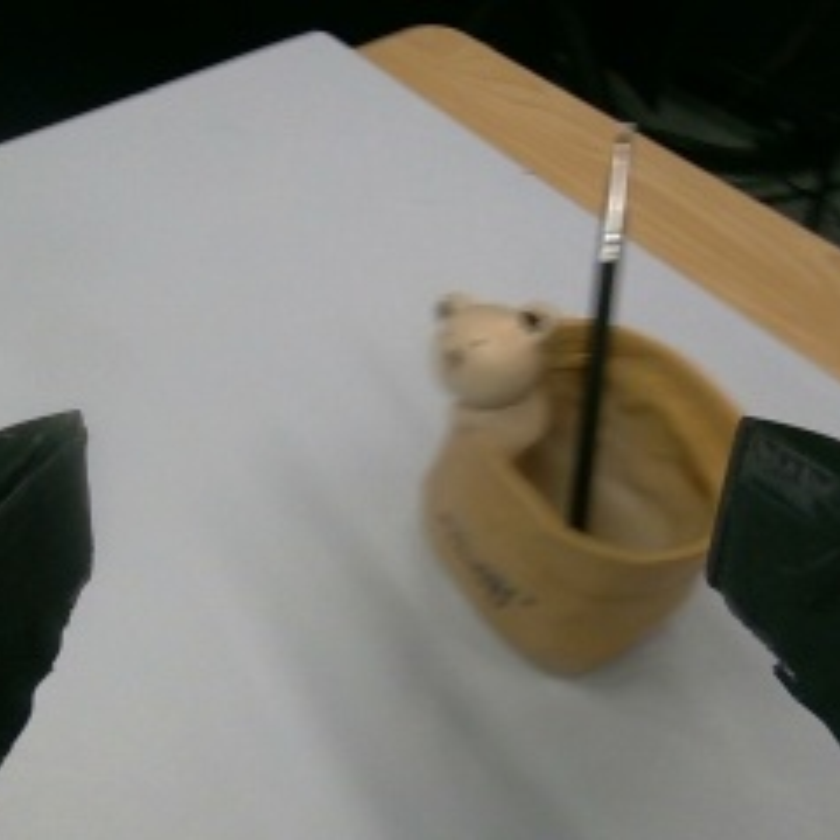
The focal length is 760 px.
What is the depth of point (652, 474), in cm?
23.2
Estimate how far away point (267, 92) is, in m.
0.452
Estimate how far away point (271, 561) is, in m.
0.259
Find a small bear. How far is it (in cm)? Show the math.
Position in the image: (488, 341)
Endpoints: (487, 430), (497, 305)
Size in the image = sqrt((497 - 487)**2 + (430 - 305)**2) = 125 px
True size ~ 3.1 cm
Depth = focal length * true size / size in the image = 760 * 3.1 / 125 = 18.8 cm
